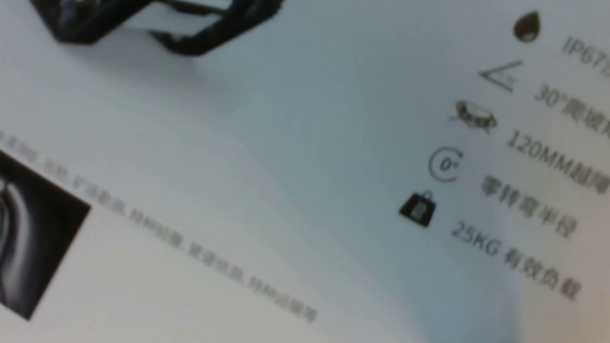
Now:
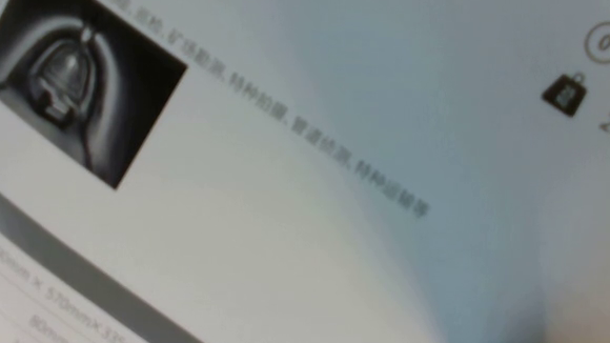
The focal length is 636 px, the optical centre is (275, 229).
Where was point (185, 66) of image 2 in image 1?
[89, 207]
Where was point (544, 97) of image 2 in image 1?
[401, 212]
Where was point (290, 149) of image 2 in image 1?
[191, 273]
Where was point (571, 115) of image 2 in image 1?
[426, 225]
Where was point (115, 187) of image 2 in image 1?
[28, 319]
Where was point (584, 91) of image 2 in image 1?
[433, 204]
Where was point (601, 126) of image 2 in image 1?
[452, 233]
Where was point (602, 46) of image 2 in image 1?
[443, 168]
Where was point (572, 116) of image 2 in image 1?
[427, 226]
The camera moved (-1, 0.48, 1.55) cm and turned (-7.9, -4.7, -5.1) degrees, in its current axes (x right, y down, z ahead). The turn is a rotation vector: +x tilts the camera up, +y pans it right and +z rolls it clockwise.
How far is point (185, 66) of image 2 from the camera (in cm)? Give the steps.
Same point in image 1: (89, 207)
Lens distortion: small
With the camera's turn undone = (89, 207) rotated by (7.9, 4.7, 5.1) degrees = (149, 105)
Parallax in y = 105 - 66 = 39 px
Pixels from centre = 105 - 229 = -124 px
Depth = (focal length * move down - pixels from centre * move ahead) / parallax = (636 * 0.48 - (-124) * 1.55) / 39 = (305.28 - (-192.2)) / 39 = 497.48 / 39 = 12.8 cm
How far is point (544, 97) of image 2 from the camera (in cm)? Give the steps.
Same point in image 1: (401, 212)
Lens distortion: small
With the camera's turn undone = (401, 212) rotated by (7.9, 4.7, 5.1) degrees = (463, 136)
Parallax in x = 463 - 544 = -81 px
Pixels from centre = 463 - 275 = 188 px
Depth = (focal length * move right - pixels from centre * move ahead) / parallax = (636 * (-1) - 188 * 1.55) / (-81) = (-636 - 291.4) / (-81) = -927.4 / (-81) = 11.4 cm
